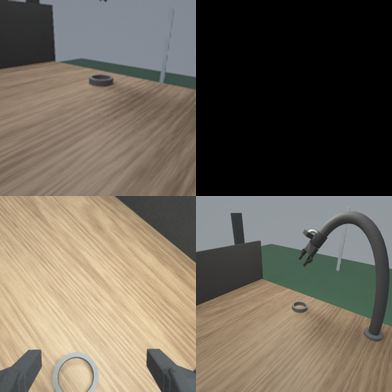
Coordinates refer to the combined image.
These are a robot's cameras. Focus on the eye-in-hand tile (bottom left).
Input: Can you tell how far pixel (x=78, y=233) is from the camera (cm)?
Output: 57.8 cm
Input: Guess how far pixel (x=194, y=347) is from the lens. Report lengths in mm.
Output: 456 mm
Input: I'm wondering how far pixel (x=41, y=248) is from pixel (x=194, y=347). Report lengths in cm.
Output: 50.8 cm
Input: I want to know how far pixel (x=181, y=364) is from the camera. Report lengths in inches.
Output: 17.0 in
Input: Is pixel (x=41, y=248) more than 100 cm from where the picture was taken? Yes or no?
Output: No
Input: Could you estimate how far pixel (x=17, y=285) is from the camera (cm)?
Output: 46.5 cm
